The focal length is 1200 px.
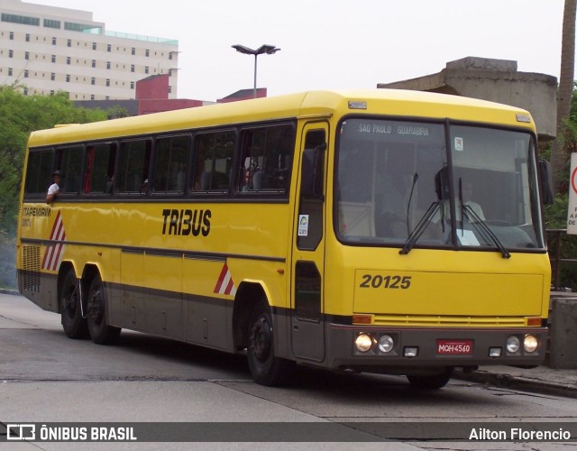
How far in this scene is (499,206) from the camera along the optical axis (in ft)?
40.6

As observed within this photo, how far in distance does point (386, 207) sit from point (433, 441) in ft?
9.38

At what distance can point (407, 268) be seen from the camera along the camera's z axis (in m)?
11.7

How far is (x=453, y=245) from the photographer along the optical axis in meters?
12.0

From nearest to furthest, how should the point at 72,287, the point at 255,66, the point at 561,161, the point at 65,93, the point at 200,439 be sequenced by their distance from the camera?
1. the point at 200,439
2. the point at 72,287
3. the point at 561,161
4. the point at 255,66
5. the point at 65,93

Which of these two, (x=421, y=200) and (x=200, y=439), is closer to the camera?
(x=200, y=439)

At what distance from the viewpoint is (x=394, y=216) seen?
11.9 metres

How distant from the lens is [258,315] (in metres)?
13.3

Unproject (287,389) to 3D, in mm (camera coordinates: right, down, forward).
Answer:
(-15, 1774, 12984)

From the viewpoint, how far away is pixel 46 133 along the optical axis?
68.0 ft

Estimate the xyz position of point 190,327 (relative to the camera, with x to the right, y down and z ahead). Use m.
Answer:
(-1.22, 1.28, 14.93)

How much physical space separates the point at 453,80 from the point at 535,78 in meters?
1.45

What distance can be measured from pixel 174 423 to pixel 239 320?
3581 mm

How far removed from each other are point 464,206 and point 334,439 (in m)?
3.47

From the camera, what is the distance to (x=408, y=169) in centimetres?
1203

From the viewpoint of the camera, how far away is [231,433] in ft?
32.0

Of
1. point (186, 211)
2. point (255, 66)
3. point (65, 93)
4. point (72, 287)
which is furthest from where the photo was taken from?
point (65, 93)

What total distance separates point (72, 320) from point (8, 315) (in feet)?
22.8

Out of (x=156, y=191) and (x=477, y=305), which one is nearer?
(x=477, y=305)

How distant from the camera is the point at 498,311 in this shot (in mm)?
12148

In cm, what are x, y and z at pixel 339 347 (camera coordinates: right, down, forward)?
(49, 118, 1153)

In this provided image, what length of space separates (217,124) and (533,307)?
14.9 ft

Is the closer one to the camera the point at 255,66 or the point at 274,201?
the point at 274,201
